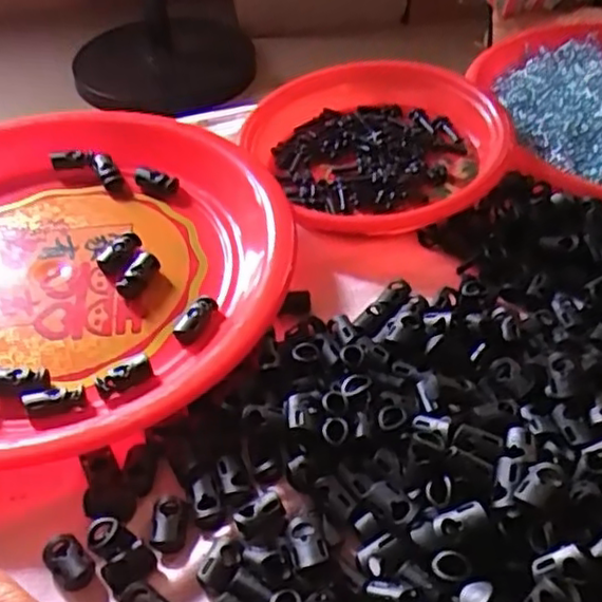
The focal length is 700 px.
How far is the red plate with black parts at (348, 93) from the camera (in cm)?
43.7
